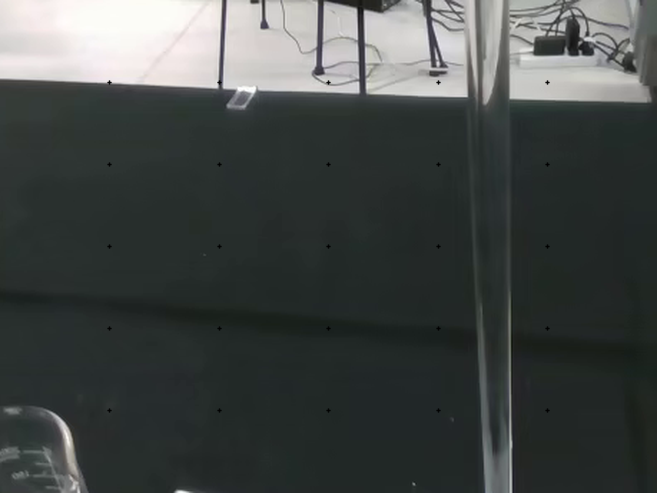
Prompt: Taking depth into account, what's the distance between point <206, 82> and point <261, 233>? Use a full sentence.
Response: Point <261, 233> lies at a distance from point <206, 82> of about 199 centimeters.

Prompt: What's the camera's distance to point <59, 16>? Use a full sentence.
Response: Point <59, 16> is at a depth of 304 centimeters.

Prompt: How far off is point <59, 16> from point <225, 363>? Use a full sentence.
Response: The estimated distance from point <59, 16> to point <225, 363> is 276 centimeters.

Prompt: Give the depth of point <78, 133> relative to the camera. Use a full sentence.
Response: The depth at point <78, 133> is 82 centimeters.

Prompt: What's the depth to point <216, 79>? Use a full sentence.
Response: Point <216, 79> is at a depth of 260 centimeters.

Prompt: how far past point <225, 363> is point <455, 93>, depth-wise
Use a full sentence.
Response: The depth gap between point <225, 363> and the farther point <455, 93> is 192 centimeters.

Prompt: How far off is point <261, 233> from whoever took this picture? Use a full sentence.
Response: Looking through the camera, point <261, 233> is about 67 centimeters away.

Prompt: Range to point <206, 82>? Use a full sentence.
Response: In this image, the depth of point <206, 82> is roughly 258 centimeters.

